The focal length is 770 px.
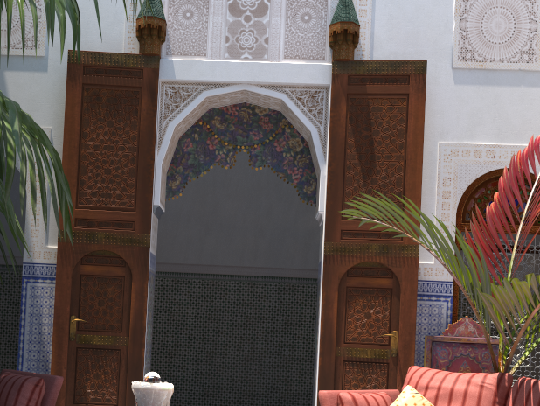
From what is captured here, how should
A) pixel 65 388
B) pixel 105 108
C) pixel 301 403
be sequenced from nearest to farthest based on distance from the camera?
pixel 65 388 → pixel 105 108 → pixel 301 403

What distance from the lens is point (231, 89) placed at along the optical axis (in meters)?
5.03

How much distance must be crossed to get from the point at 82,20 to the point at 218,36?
886 mm

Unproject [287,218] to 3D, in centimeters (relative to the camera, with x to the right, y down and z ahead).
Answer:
(18, 16, 768)

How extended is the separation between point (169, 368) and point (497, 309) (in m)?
4.50

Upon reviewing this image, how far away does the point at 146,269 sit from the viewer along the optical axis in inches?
186

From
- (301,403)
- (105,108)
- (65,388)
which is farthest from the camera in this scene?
(301,403)

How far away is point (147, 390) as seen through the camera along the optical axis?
1.86m

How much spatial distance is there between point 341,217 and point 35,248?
1.94 meters

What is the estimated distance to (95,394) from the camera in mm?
4575

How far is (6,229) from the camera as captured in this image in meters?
7.62

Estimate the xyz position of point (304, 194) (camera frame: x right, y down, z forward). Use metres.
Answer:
(0.23, -0.05, 5.19)

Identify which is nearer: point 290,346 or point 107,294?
point 107,294

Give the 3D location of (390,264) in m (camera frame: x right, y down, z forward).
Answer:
(0.73, 0.38, 4.72)

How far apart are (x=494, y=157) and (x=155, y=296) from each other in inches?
149

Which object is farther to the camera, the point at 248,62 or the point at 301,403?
the point at 301,403

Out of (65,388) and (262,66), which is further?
(262,66)

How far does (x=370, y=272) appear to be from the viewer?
4.73 metres

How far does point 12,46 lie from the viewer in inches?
199

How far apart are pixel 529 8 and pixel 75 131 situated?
9.63 ft

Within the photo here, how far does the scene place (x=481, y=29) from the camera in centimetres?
510

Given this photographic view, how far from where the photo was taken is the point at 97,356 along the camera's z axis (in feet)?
15.1

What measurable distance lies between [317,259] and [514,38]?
3.14m
